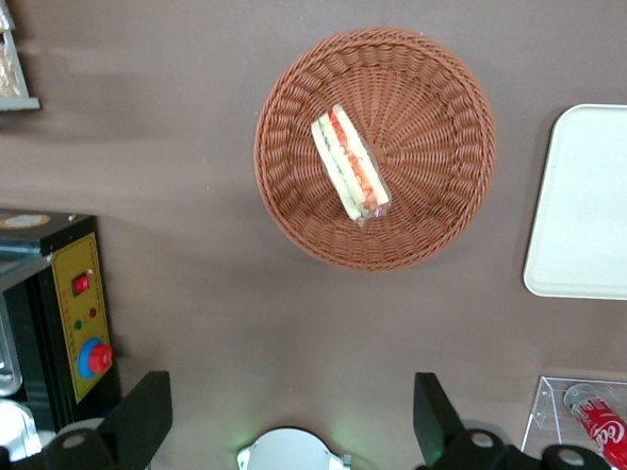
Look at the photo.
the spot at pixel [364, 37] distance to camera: 0.460 meters.
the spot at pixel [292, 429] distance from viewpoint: 0.692 meters.
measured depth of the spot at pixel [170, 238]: 0.620 meters.
